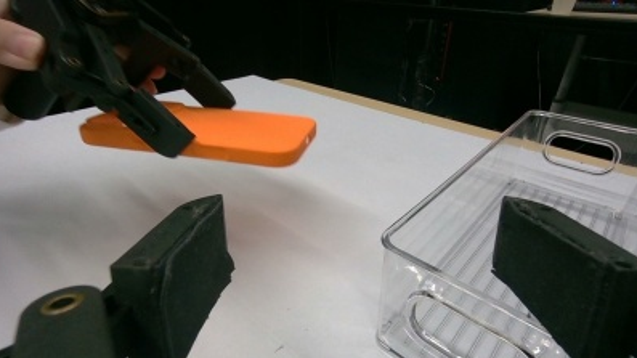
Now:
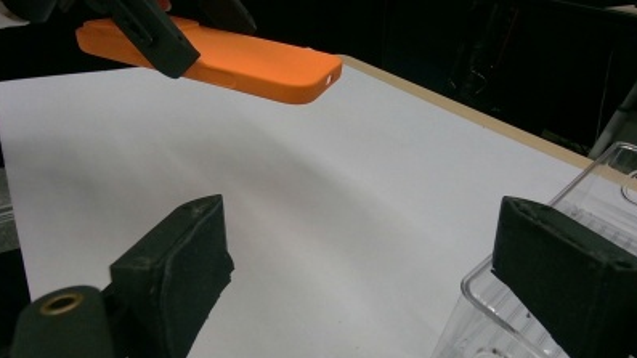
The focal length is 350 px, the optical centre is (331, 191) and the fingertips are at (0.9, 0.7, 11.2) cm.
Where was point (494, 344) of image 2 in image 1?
[423, 287]
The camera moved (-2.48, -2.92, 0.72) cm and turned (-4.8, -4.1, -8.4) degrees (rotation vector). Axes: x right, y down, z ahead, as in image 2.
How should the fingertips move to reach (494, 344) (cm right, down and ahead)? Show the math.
Match in image 1: (423, 287)
Lens distortion: small
With the camera's turn undone = (423, 287) rotated by (4.8, 4.1, 8.4) degrees = (435, 272)
Disparity in y = 272 - 344 = -72 px
Pixels from centre = 272 - 191 = 81 px
Depth = (focal length * move down - pixels from centre * move ahead) / disparity = (350 * (-2.92) - 81 * 0.72) / (-72) = (-1022 - 58.32) / (-72) = -1080.32 / (-72) = 15.0 cm
Right of the camera = (x - centre x) * depth / focal length = (494 - 331) * 15.0 / 350 = 7.0 cm
Down from the camera = (y - centre y) * depth / focal length = (344 - 191) * 15.0 / 350 = 6.6 cm
Offset = (right, down, depth) - fingertips = (7.0, 6.6, 15.0) - (0.9, 0.7, 11.2) = (6.1, 5.9, 3.8) cm
Between the fingers? no
